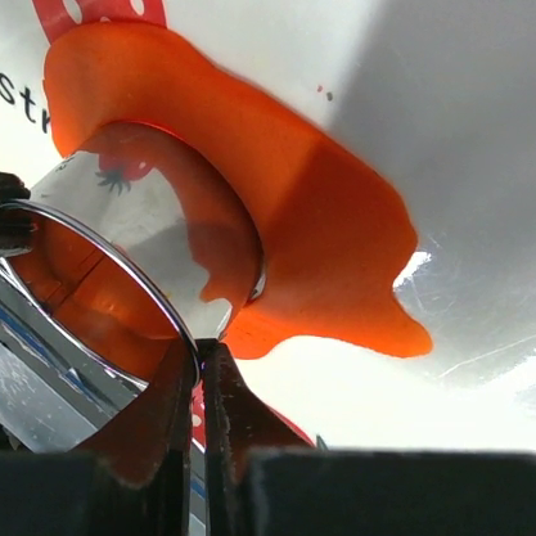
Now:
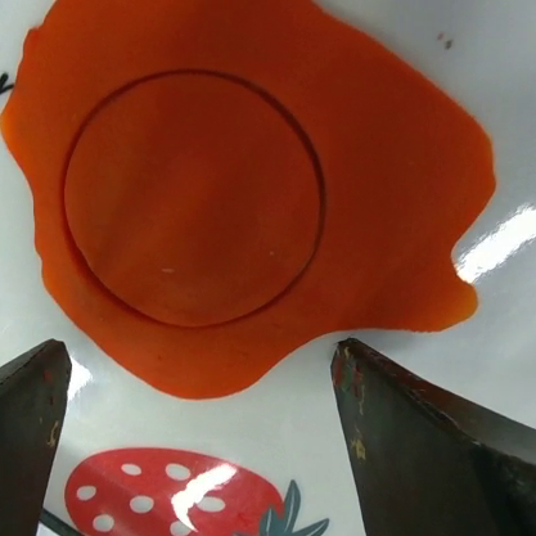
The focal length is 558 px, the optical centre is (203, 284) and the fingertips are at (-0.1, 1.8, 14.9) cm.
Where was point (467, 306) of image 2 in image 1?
[422, 343]
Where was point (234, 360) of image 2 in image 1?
[242, 336]
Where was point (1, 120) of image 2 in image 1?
[53, 140]
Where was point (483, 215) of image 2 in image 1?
[413, 262]
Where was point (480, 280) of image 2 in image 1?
[429, 322]
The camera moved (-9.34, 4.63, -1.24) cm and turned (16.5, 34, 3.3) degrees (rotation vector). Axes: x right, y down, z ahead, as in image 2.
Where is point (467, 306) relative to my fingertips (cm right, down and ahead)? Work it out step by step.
In image 1: (422, 343)
Lens distortion: small
Corrected for the turn = (422, 343) rotated by (-16.5, -34, -3.3) degrees = (88, 509)
Shift in x = 88 - 467 = -379 px
Pixels from centre = 88 - 203 = -115 px
Depth = (focal length * move right - pixels from centre * move ahead) / shift = (558 * (-9.34) - (-115) * (-1.24)) / (-379) = (-5211.72 - 142.6) / (-379) = -5354.32 / (-379) = 14.1 cm
Right of the camera = (x - centre x) * depth / focal length = (467 - 203) * 14.1 / 558 = 6.7 cm
Down from the camera = (y - centre y) * depth / focal length = (306 - 284) * 14.1 / 558 = 0.6 cm
From the fingertips = (right, down, depth) - fingertips = (6.7, 0.6, 14.1) - (-0.1, 1.8, 14.9) = (6.8, -1.2, -0.8) cm
Is that point where the fingertips would close? no
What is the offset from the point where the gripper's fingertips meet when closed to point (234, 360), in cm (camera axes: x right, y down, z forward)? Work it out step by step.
In image 1: (242, 336)
Lens distortion: small
Corrected for the turn = (242, 336) rotated by (-16.5, -34, -3.3) degrees = (-124, 544)
Shift in x = -124 - 234 = -358 px
Pixels from centre = -124 - 203 = -327 px
Depth = (focal length * move right - pixels from centre * move ahead) / shift = (558 * (-9.34) - (-327) * (-1.24)) / (-358) = (-5211.72 - 405.48) / (-358) = -5617.2 / (-358) = 15.7 cm
Right of the camera = (x - centre x) * depth / focal length = (234 - 203) * 15.7 / 558 = 0.9 cm
Down from the camera = (y - centre y) * depth / focal length = (360 - 284) * 15.7 / 558 = 2.1 cm
From the fingertips = (right, down, depth) - fingertips = (0.9, 2.1, 15.7) - (-0.1, 1.8, 14.9) = (1.0, 0.3, 0.8) cm
Is that point where the fingertips would close? yes
